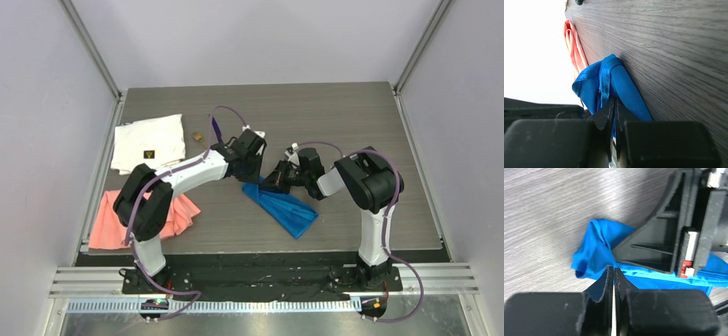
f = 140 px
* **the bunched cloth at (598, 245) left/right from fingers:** Left by 1.8cm.
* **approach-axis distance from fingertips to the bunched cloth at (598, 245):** 3.2cm.
